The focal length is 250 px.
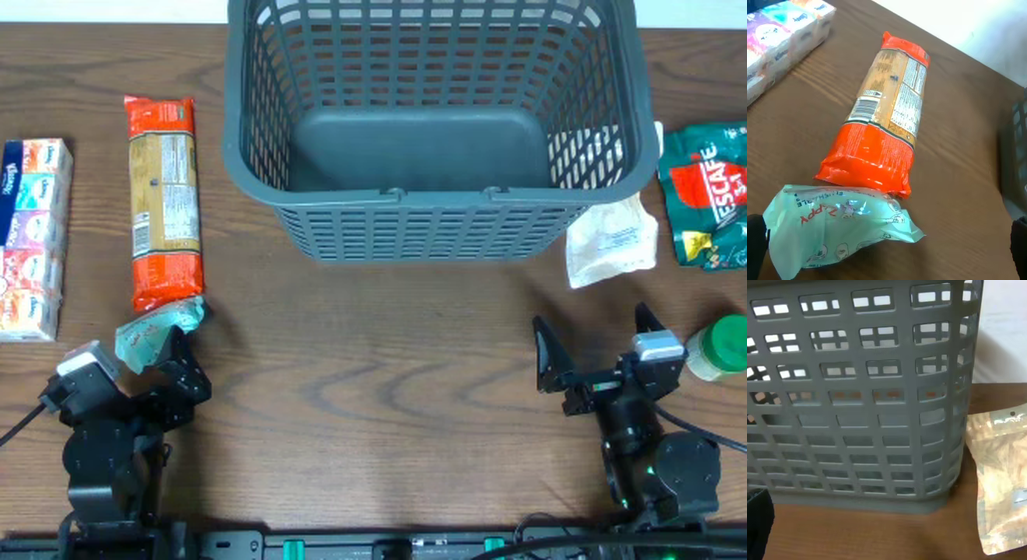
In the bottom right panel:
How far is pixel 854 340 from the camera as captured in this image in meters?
0.17

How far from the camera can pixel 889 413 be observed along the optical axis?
0.20m

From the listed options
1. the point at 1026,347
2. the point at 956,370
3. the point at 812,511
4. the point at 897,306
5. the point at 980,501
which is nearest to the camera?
the point at 897,306

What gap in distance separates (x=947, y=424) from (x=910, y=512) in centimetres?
13.7

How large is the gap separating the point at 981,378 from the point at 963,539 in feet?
1.39

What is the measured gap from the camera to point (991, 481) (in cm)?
29.3

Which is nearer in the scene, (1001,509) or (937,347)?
(937,347)

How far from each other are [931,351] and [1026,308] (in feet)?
1.44

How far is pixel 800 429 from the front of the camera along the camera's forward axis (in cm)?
23.6

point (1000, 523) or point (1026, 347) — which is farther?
point (1026, 347)

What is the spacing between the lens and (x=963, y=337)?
6.57 inches

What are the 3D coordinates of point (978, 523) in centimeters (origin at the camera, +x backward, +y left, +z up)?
(-26.0, -9.8, -11.2)

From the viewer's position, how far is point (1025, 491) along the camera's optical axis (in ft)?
0.85

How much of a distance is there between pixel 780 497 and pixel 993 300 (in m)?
0.51

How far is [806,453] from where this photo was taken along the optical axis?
0.26 m

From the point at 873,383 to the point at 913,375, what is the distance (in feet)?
0.10

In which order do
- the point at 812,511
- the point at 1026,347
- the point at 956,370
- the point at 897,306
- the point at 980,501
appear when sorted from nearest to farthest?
the point at 897,306 → the point at 956,370 → the point at 980,501 → the point at 812,511 → the point at 1026,347

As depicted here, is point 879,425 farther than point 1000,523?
No

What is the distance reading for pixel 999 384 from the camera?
563mm

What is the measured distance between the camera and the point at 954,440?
231 millimetres

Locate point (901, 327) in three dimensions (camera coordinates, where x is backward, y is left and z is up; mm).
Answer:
(-159, -10, 59)

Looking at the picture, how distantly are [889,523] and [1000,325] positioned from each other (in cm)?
45.5

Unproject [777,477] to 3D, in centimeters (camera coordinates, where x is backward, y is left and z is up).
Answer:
(-29.2, 11.8, -6.3)
